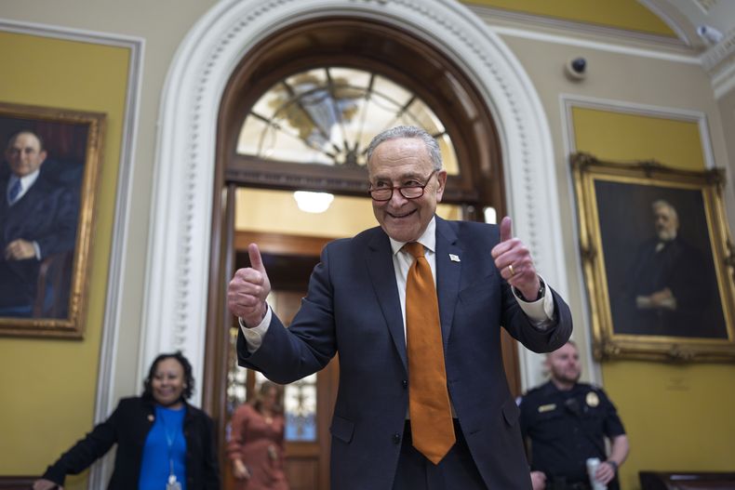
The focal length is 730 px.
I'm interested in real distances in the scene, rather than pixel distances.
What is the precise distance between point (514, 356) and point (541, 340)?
3.36 metres

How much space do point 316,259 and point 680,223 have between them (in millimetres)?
3943

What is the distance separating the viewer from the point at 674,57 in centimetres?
612

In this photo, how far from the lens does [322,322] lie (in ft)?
6.23

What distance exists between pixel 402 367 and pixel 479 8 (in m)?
4.56

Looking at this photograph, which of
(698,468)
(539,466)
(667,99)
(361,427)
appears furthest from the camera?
(667,99)

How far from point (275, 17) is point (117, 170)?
157 cm

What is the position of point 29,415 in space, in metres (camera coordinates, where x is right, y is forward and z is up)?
(-1.86, 4.03, -0.94)

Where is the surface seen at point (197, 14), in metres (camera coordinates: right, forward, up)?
(-1.18, 5.09, 1.60)

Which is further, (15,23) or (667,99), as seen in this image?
(667,99)

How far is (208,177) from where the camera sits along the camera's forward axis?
4.66 meters

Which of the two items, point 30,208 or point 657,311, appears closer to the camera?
point 30,208

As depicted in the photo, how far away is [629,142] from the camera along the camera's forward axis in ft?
18.6

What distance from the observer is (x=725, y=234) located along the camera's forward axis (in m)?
5.55

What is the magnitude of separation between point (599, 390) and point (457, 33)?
2824 mm

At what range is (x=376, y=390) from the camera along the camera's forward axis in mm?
1743

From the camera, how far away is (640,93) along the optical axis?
19.3 ft

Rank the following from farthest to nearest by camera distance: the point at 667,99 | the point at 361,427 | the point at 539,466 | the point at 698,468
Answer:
the point at 667,99 > the point at 698,468 > the point at 539,466 > the point at 361,427

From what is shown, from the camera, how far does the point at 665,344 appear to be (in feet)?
16.8

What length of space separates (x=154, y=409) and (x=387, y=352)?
2.47 metres

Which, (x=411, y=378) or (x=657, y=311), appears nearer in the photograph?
(x=411, y=378)

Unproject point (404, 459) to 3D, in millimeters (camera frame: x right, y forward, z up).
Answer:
(85, 1701, -499)

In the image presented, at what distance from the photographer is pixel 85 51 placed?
477 centimetres
